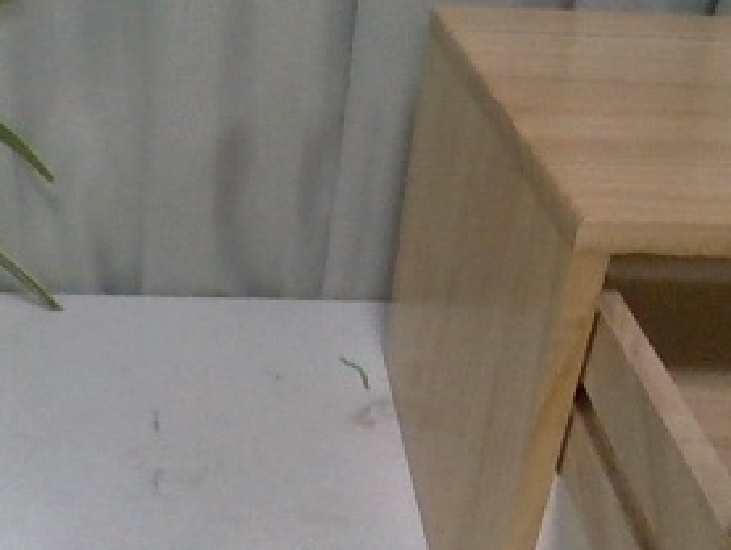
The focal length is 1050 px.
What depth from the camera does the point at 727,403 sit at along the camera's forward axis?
39.3cm

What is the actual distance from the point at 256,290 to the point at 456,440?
0.27m

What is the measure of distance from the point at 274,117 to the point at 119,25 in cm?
10.4

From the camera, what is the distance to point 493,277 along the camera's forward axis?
1.315ft

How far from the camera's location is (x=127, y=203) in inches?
25.49

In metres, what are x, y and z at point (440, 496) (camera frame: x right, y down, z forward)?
(0.033, 0.099, 0.474)

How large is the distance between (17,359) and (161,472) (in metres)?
0.14

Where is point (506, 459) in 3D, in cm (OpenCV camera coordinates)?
(4.8, 6.5, 37.4)

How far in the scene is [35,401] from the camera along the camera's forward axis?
55.8 centimetres

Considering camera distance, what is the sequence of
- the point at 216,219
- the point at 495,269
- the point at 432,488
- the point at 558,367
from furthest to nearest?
the point at 216,219
the point at 432,488
the point at 495,269
the point at 558,367

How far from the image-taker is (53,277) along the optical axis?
2.178ft

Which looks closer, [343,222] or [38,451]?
[38,451]

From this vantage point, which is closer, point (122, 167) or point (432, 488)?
point (432, 488)

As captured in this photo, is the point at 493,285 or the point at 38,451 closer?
the point at 493,285

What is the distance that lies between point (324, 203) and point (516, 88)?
0.25 metres

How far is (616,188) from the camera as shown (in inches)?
13.29

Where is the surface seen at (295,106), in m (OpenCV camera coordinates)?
(-0.042, -0.098, 0.622)

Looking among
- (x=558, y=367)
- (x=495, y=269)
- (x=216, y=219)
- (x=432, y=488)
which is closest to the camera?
(x=558, y=367)

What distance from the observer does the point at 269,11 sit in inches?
23.25

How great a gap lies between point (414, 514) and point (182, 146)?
0.853ft

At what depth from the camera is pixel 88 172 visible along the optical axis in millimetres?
633

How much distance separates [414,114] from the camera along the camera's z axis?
61.7 centimetres

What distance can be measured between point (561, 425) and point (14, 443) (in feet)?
0.99
